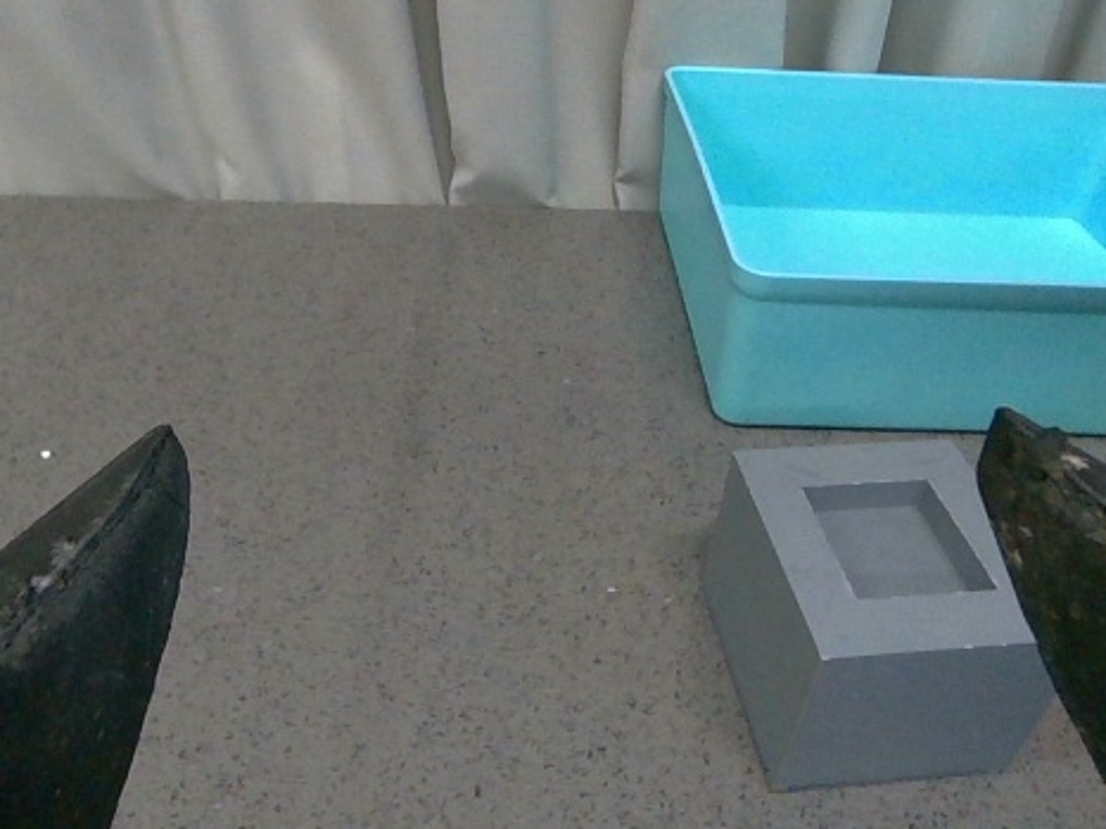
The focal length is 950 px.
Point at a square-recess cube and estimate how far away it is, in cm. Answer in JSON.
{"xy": [876, 644], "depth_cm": 29.3}
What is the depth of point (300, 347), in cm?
53.4
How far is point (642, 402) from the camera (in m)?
0.503
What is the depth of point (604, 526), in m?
0.432
